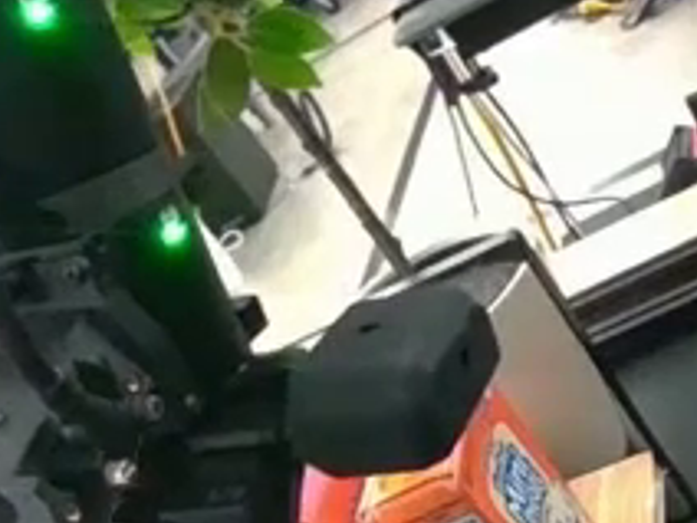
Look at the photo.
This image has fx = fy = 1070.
(1) Looking at this photo, what's the depth of the spot at column 465, row 488, in cm? Leave out the unit.
Solution: 35.9
(2) Looking at this photo, what's the depth of the spot at column 560, row 409, in cm? Leave out the unit.
Solution: 51.9
(3) Looking at this photo, what's the depth of the spot at column 655, row 406, in cm? Leave out the unit.
Solution: 59.3
